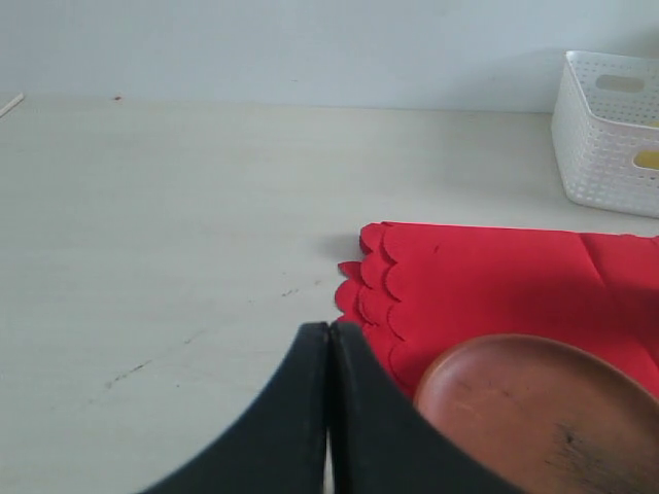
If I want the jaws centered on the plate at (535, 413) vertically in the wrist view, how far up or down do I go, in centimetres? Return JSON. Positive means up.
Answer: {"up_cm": -12.9}
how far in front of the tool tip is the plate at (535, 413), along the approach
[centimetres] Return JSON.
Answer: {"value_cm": 13.1}
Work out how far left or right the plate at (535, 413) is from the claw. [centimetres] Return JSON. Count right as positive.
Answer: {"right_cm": 11.5}
